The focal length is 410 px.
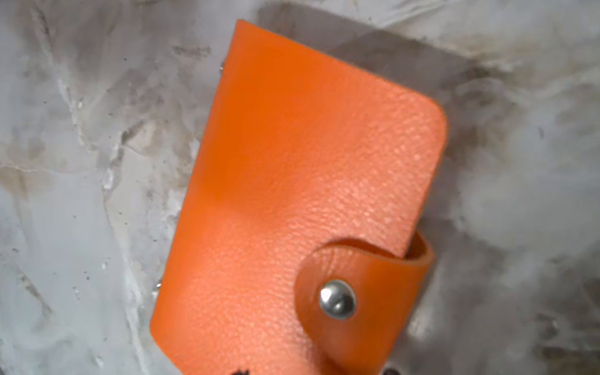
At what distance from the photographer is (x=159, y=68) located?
15.6 centimetres

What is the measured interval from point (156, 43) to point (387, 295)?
0.123m

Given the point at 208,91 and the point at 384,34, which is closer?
the point at 384,34

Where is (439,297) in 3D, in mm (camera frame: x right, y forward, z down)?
(38, 109, 27)

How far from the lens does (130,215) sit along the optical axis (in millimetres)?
171

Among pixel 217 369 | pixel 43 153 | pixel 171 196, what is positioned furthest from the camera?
pixel 43 153

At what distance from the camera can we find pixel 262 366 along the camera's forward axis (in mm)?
116

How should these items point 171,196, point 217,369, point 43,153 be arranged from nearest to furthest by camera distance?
point 217,369 < point 171,196 < point 43,153

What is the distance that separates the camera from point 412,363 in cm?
11.4

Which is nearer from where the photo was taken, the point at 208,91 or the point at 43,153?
the point at 208,91

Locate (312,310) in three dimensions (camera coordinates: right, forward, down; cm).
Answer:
(0.3, 10.6, 2.9)

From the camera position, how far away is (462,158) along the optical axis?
102mm

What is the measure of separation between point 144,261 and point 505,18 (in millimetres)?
151

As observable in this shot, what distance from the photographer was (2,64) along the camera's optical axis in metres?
0.215

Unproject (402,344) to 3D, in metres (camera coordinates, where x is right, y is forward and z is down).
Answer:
(0.029, 0.115, 0.041)

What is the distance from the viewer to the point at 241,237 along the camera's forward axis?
11.7cm

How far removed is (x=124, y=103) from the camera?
16.8cm

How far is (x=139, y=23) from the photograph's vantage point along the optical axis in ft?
0.523

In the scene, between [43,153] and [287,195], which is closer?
[287,195]

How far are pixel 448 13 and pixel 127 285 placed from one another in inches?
6.12

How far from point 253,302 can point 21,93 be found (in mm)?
174

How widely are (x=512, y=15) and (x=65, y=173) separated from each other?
0.191 m
